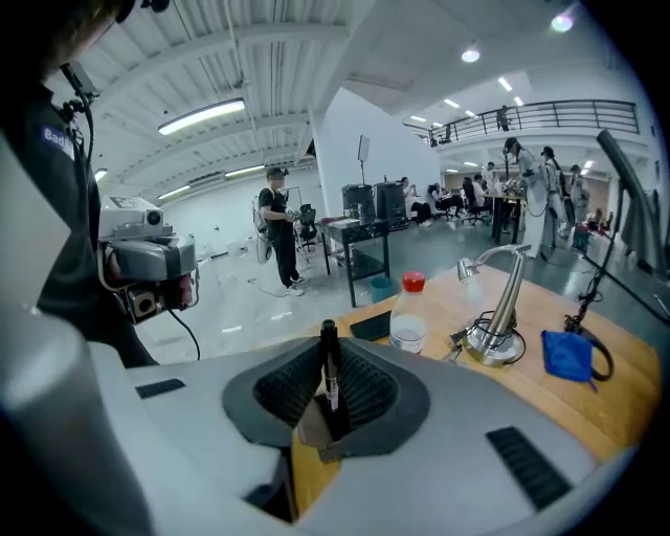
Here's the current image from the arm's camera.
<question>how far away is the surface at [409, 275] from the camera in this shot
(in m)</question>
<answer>0.215 m</answer>
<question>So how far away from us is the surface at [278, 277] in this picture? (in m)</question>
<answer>2.883 m</answer>
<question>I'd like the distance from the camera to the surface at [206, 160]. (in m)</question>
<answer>3.123 m</answer>
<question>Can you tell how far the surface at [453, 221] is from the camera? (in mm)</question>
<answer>3417 mm</answer>
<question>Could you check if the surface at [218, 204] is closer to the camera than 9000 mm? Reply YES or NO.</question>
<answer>YES</answer>
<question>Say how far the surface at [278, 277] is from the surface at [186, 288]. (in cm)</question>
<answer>287.9 cm</answer>
